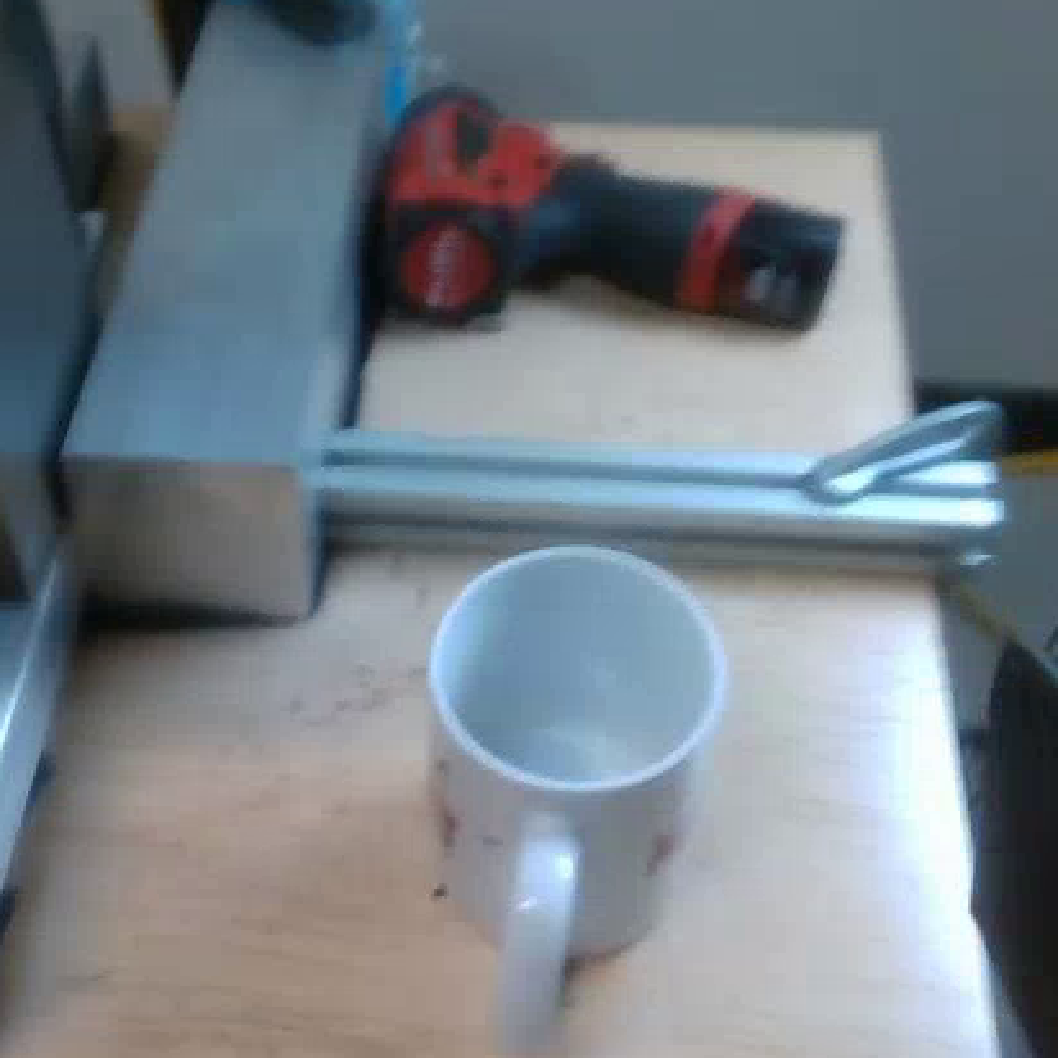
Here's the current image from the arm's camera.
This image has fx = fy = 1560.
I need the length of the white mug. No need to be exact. 12 centimeters or so.
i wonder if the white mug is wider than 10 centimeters Nope
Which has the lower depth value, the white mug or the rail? The white mug is nearer.
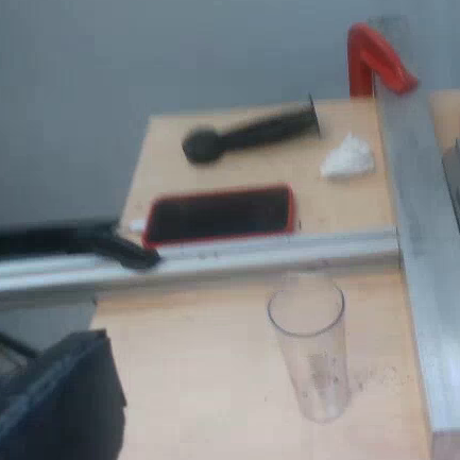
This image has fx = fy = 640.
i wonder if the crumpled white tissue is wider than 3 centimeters Yep
